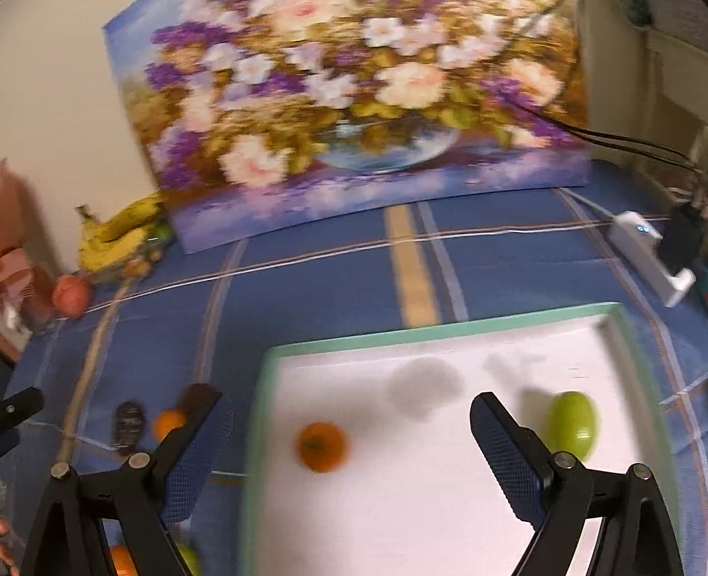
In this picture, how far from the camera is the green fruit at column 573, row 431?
14.0 cm
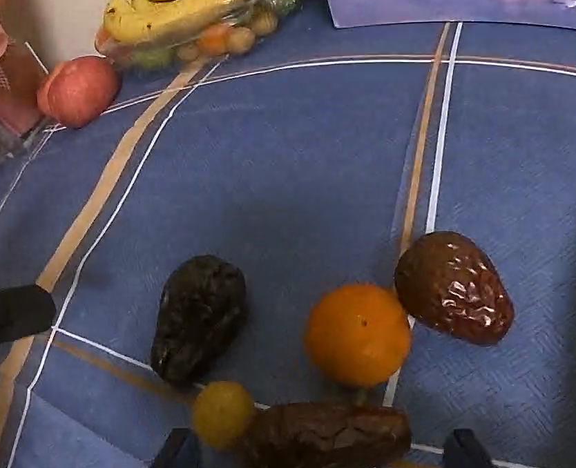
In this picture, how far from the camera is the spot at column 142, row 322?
20.1 cm
